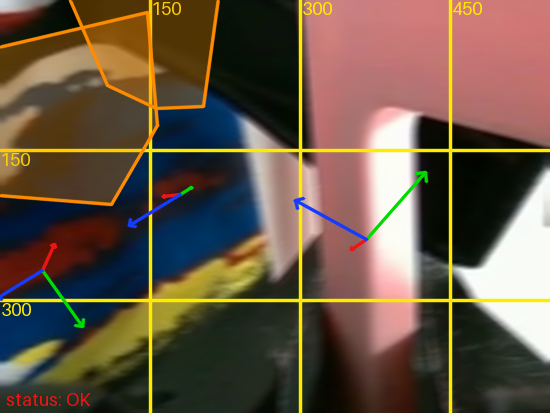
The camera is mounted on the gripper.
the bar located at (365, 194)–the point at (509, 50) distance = 2.7 cm
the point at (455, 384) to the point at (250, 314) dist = 3.5 cm
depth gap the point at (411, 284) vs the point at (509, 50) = 2.5 cm
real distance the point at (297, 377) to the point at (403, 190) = 2.6 cm
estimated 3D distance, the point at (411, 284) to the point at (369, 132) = 2.0 cm
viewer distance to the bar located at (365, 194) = 9.2 cm
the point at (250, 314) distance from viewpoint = 10.4 cm
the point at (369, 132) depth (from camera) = 9.0 cm
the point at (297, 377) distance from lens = 8.4 cm
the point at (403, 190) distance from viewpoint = 9.4 cm
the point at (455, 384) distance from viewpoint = 7.6 cm
